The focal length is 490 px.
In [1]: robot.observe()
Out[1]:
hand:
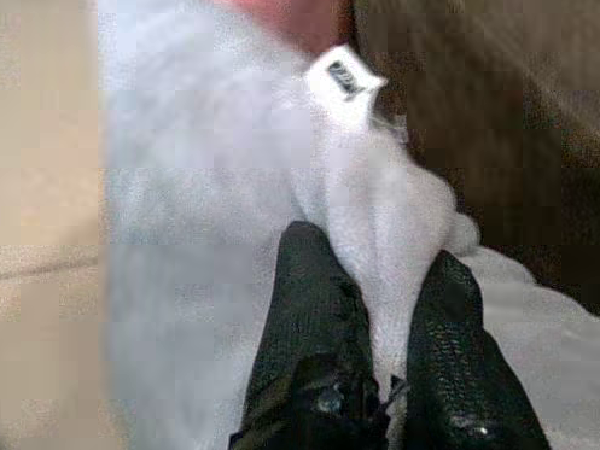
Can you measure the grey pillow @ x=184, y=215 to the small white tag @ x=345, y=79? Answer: 2.1 inches.
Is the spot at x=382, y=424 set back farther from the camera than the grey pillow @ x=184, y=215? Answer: No.
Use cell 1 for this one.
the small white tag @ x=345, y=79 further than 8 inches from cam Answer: No.
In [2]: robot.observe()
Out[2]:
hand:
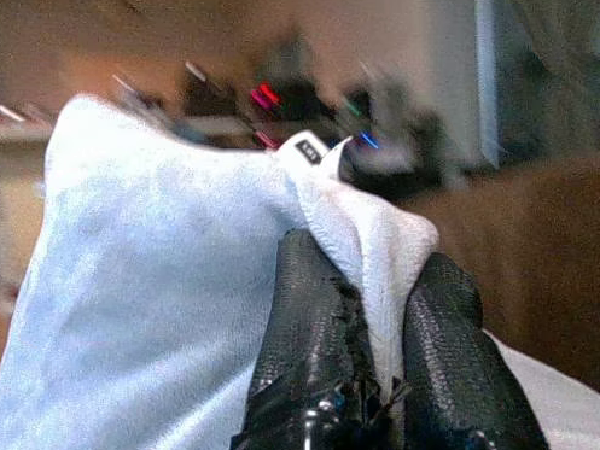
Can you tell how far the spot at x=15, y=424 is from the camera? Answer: 4.8 inches.
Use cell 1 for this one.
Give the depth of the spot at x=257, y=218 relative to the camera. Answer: 4.3 inches.
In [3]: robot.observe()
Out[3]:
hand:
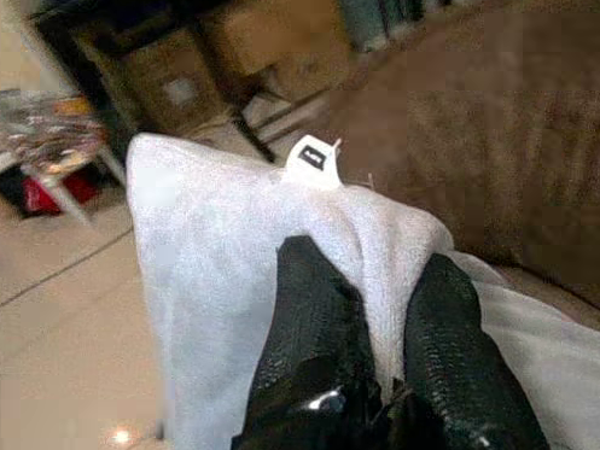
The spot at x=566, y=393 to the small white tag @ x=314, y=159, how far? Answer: 2.9 inches.
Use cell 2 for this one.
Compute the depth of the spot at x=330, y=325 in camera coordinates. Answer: 2.5 inches.
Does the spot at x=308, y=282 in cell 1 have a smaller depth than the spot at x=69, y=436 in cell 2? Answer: Yes.
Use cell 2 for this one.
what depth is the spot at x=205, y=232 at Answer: 4.4 inches.
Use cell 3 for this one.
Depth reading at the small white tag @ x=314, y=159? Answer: 4.7 inches.
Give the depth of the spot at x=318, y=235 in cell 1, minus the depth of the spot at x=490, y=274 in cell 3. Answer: -1.6 inches.
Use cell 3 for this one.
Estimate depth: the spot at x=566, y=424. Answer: 3.5 inches.
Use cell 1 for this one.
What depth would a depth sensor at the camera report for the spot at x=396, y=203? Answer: 3.2 inches.
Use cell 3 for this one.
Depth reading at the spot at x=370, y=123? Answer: 25.1 inches.
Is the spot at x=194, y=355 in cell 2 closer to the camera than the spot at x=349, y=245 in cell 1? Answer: No.
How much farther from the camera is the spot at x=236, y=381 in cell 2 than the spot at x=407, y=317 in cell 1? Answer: 1.2 inches.
